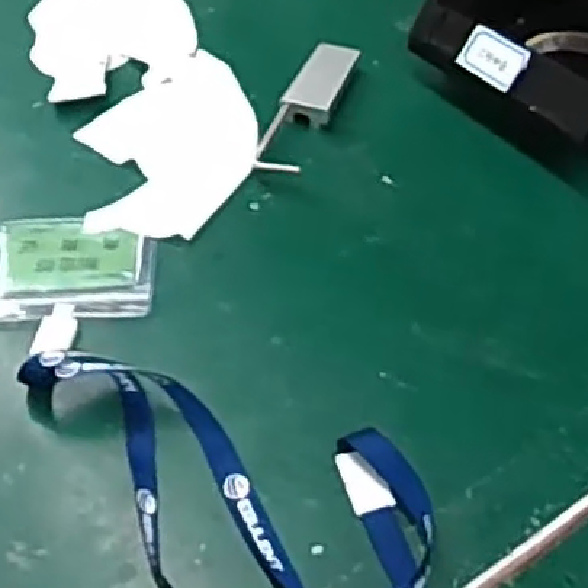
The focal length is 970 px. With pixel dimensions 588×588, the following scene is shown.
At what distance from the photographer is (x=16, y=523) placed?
1.558 feet

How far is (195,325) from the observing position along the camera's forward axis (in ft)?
1.821

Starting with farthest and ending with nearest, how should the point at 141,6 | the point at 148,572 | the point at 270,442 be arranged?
the point at 141,6
the point at 270,442
the point at 148,572

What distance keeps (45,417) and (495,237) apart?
290 mm

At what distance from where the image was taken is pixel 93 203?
24.32 inches

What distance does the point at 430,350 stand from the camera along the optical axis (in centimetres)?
55.1

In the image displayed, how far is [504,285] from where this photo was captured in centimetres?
58.0

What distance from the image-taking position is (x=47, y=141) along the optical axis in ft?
2.158

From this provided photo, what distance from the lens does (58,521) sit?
18.74 inches

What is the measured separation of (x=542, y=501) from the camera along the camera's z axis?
0.485 meters

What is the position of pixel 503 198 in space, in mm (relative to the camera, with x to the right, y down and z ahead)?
(135, -62, 624)

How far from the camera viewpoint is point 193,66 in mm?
699

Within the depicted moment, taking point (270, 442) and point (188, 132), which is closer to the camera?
point (270, 442)

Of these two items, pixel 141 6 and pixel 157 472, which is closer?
pixel 157 472

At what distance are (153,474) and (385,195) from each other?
24.2cm

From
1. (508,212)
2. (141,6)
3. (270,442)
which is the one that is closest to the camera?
(270,442)

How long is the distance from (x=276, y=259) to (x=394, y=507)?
0.574 feet

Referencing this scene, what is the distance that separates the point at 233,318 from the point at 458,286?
136 mm

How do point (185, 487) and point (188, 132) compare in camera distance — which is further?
point (188, 132)

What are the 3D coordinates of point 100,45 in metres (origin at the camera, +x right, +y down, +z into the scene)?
(-0.145, -0.187, 0.713)

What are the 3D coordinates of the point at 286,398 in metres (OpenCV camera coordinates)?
(-0.004, 0.056, 0.525)

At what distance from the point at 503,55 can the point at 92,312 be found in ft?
1.031

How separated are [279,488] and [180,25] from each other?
0.386 meters
